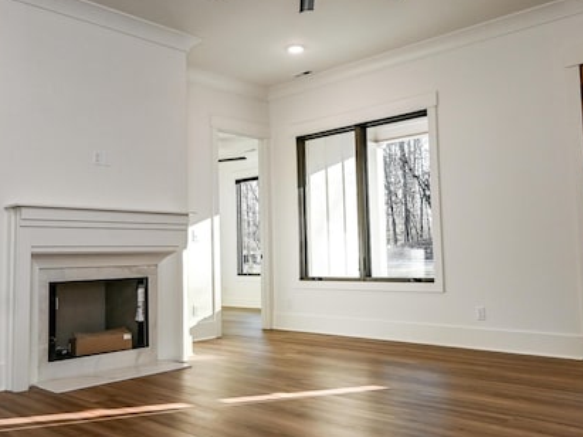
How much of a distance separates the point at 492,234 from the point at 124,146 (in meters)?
3.10

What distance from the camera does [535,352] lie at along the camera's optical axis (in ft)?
15.0

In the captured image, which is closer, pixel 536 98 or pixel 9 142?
pixel 9 142

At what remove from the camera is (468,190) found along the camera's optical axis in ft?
16.6

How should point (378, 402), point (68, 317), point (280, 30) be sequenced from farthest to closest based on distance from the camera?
1. point (280, 30)
2. point (68, 317)
3. point (378, 402)

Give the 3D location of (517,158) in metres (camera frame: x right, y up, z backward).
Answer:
(1.84, 0.49, -4.79)

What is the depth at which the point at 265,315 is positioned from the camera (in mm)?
6452

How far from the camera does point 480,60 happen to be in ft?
16.6

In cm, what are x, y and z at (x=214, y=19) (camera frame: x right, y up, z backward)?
(-62, 160, -458)

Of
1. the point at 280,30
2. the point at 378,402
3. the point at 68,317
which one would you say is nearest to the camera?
the point at 378,402

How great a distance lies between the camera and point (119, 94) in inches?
172

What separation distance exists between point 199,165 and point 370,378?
2917mm

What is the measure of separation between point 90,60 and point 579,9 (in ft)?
12.2

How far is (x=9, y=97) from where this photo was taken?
12.2 ft

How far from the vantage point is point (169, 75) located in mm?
4740

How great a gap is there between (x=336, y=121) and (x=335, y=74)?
0.48 metres

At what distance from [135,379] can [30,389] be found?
0.66 meters

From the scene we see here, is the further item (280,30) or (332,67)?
(332,67)

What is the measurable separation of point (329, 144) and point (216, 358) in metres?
2.72

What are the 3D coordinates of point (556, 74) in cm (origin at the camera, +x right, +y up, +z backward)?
(207, 112, -462)

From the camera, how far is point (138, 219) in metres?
4.22

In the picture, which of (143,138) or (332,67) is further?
(332,67)

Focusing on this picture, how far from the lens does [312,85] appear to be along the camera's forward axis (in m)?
6.24
